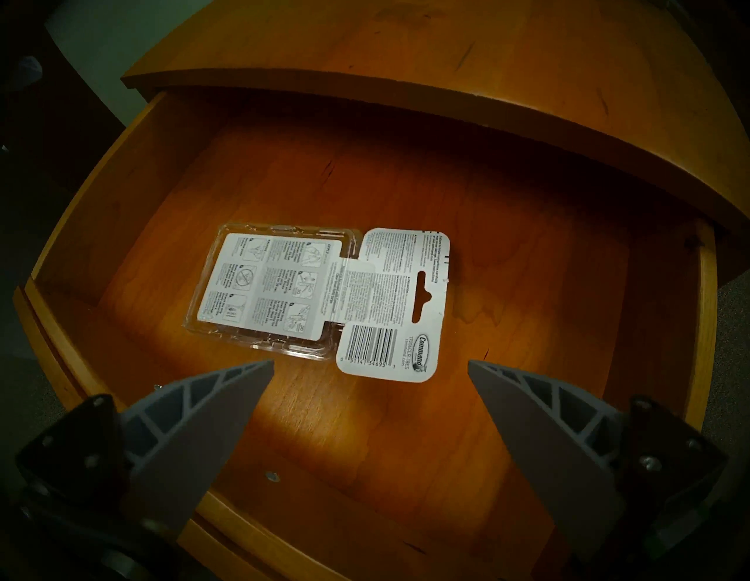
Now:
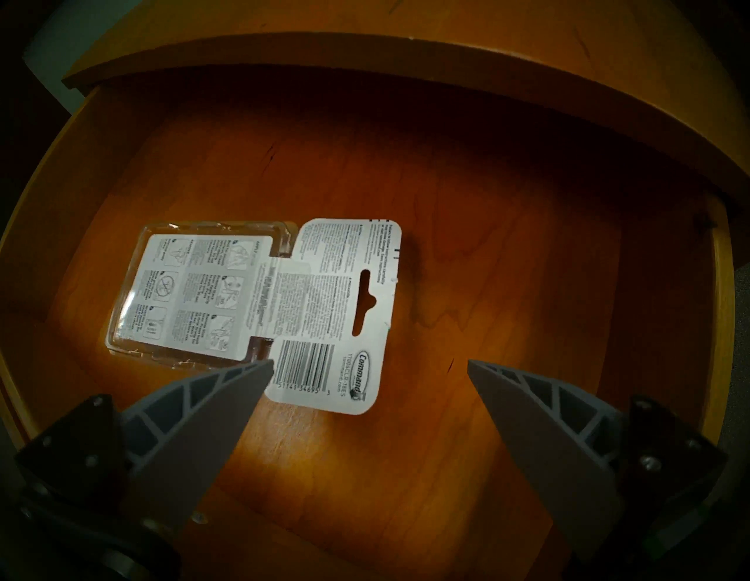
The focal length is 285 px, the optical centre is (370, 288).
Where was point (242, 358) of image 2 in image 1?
[317, 338]
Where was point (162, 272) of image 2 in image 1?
[241, 265]
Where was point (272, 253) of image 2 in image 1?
[342, 255]
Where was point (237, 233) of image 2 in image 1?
[310, 236]
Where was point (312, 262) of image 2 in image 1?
[376, 263]
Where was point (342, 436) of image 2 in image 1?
[395, 409]
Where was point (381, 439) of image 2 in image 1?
[427, 413]
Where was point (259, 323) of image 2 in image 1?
[332, 310]
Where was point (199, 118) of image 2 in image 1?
[259, 132]
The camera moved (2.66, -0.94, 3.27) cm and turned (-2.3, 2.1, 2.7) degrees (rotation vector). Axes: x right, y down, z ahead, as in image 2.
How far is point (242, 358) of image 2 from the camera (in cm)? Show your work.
Same point in image 1: (317, 338)
Lens distortion: small
With the camera's turn undone = (317, 338) rotated by (2.3, -2.1, -2.7) degrees = (309, 329)
Parallax in x = 309 − 242 = 67 px
Pixels from centre = 309 − 370 = -61 px
Depth = (focal length × move right − pixels from centre × move ahead) / parallax = (285 × 2.66 − (-61) × 3.27) / 67 = (758.1 − (-199.47)) / 67 = 957.57 / 67 = 14.3 cm
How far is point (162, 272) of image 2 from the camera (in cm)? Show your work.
Same point in image 1: (241, 265)
Lens distortion: too large to triangulate
Estimated depth ≈ 15.9 cm
